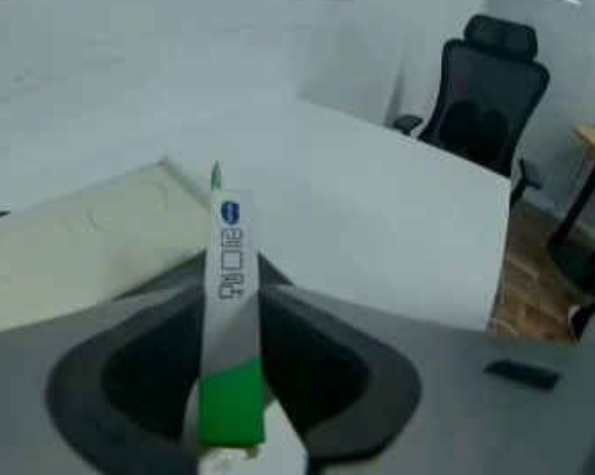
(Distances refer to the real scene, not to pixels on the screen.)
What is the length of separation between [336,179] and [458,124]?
1.115 metres

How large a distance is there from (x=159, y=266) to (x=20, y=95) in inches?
14.33

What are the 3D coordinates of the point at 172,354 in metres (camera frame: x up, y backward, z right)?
(-0.037, -0.077, -0.036)

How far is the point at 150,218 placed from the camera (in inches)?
8.51

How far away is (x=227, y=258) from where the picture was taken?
0.395ft

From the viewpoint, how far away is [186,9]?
33.7 cm

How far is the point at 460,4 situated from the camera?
1.639 meters

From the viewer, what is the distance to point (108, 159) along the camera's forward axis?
0.363m

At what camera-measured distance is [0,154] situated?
24.2cm

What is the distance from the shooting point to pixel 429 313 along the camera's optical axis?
0.927 ft

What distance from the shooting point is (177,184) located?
254 millimetres

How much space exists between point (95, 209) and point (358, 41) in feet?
3.325

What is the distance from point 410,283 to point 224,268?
24.7 cm

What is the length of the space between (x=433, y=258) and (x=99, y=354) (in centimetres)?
35.6

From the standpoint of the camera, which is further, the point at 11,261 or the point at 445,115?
the point at 445,115

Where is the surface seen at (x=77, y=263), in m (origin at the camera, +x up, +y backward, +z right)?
(-0.030, -0.167, -0.163)

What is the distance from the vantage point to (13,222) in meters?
0.166

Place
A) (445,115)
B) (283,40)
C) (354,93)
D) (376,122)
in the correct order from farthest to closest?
(376,122)
(445,115)
(354,93)
(283,40)

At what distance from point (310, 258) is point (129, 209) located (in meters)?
0.195

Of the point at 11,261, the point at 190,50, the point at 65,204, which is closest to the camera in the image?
the point at 11,261

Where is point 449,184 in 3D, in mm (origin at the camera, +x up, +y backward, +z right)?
(81, -469, 274)

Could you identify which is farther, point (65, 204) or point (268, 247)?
point (268, 247)

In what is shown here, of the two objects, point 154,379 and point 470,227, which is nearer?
point 154,379
